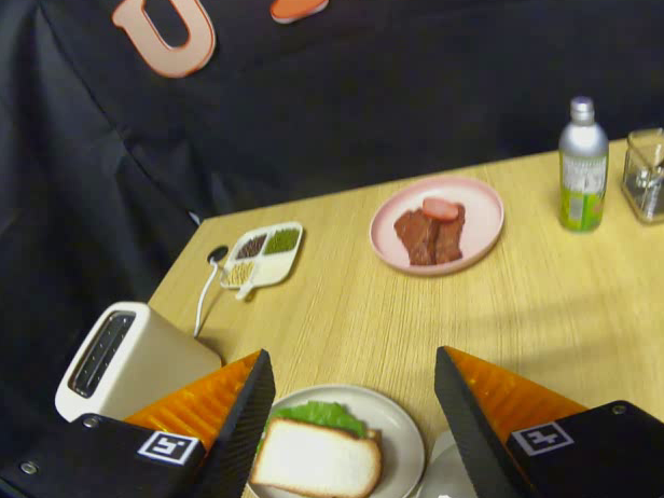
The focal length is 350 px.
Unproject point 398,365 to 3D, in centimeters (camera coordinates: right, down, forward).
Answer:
(7.3, 15.4, 37.7)

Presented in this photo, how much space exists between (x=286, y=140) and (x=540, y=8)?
609mm

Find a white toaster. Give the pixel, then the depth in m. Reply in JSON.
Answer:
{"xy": [123, 359], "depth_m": 0.326}

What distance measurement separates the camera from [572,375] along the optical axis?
267 millimetres

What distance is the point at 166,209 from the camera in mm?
1072

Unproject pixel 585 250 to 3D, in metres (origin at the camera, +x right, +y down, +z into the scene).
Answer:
(0.317, 0.012, 0.363)

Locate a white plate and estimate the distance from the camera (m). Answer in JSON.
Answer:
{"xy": [402, 447], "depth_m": 0.285}

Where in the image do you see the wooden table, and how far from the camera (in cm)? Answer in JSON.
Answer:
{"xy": [621, 329], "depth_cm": 26.9}

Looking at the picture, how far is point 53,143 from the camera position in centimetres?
80.0

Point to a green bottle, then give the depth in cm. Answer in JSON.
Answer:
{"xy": [582, 165], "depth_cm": 30.6}

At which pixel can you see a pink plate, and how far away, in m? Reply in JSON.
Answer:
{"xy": [483, 226], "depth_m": 0.475}

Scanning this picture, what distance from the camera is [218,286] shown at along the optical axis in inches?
25.30

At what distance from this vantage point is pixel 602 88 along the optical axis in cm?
40.7

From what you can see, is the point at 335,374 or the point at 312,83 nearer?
the point at 335,374

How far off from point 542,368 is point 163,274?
112.2cm

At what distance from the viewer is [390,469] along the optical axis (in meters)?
0.273

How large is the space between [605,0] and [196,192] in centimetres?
117.4

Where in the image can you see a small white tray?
(446,493)

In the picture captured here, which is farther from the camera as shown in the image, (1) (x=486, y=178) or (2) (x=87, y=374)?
(1) (x=486, y=178)

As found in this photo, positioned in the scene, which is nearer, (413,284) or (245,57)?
(413,284)

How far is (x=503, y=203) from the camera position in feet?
1.640

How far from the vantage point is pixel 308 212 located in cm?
72.5

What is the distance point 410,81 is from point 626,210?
0.434m
